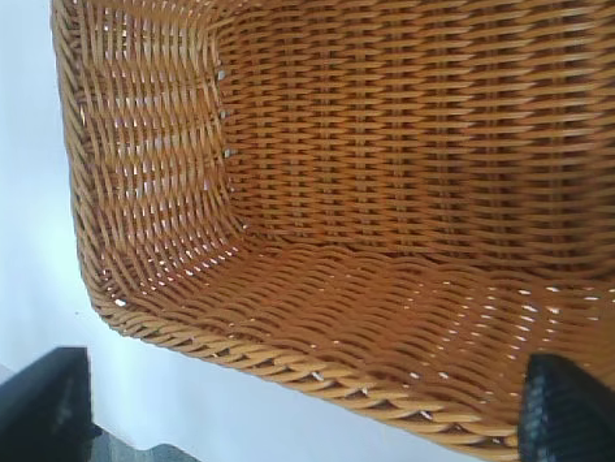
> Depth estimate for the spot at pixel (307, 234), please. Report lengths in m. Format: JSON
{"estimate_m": 0.343}
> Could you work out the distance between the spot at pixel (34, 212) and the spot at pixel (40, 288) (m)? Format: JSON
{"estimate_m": 0.071}
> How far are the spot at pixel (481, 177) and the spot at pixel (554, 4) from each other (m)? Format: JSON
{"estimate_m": 0.070}
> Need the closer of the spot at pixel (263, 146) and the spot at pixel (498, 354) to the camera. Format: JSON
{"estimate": "spot at pixel (498, 354)"}
